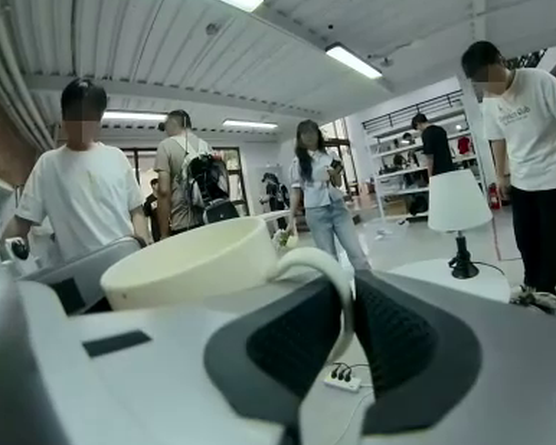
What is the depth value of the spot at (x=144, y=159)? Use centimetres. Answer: 458.0 cm.
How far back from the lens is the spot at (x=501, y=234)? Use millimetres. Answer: 1753 mm.
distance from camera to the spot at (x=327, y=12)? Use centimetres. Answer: 155.6 cm.
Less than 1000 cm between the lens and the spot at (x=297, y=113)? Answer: Yes.
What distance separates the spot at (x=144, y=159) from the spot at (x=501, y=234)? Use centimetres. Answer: 639.8 cm.
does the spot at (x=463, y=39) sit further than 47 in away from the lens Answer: Yes.
